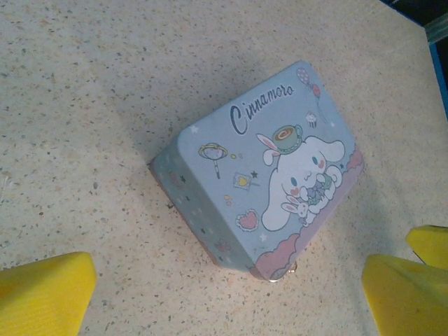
Along the approach vector, what's the offset from the TCP to the pale blue cartoon-printed tin box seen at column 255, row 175?
Answer: 114mm.
I need to line up with the pale blue cartoon-printed tin box. How far sideways?
Answer: Right: 21mm.
